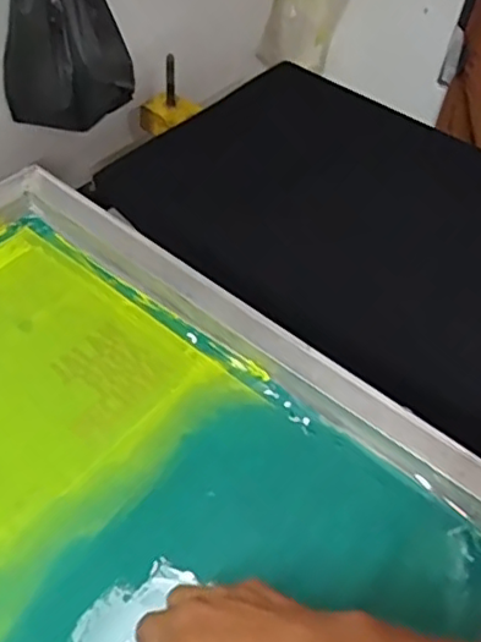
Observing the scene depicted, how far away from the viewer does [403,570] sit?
541 millimetres

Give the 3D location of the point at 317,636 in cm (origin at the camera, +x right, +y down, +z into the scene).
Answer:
(3.7, 15.3, 34.4)

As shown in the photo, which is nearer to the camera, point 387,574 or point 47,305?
point 387,574

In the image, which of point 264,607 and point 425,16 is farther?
point 425,16

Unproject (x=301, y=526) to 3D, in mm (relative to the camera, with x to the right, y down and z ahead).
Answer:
(49, 164, 561)

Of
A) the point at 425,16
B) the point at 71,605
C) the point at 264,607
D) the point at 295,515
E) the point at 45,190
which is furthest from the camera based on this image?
the point at 425,16

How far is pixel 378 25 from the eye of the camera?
116.3 centimetres

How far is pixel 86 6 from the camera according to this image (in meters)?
0.768

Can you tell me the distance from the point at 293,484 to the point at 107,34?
56.1 cm

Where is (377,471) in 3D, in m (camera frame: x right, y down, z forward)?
(0.116, 0.127, 0.591)

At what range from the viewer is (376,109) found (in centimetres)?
92.5

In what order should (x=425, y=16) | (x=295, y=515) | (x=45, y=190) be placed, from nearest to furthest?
(x=295, y=515) < (x=45, y=190) < (x=425, y=16)

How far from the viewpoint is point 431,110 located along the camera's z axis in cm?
122.0

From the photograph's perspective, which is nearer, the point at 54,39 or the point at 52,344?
the point at 52,344

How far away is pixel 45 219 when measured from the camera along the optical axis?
75.6 cm

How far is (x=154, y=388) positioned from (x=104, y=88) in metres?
0.401

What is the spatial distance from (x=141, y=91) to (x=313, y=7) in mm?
353

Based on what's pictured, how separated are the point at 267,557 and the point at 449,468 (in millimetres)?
165

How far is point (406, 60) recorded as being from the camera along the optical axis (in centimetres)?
118.4

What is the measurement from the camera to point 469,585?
54.2 cm

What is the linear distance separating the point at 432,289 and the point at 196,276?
1.170 ft

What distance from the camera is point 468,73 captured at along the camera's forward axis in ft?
3.683

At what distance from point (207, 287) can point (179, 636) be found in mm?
367
